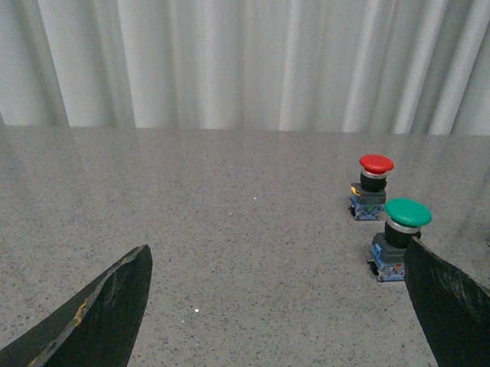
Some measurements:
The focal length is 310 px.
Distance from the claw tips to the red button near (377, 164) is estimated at 29 cm.
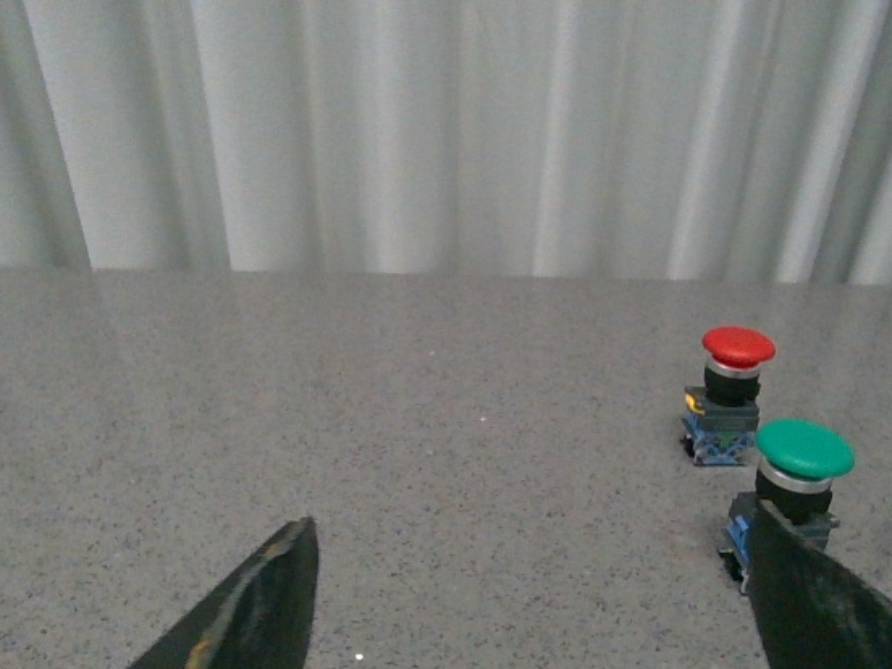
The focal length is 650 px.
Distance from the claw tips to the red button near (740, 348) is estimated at 29 cm.
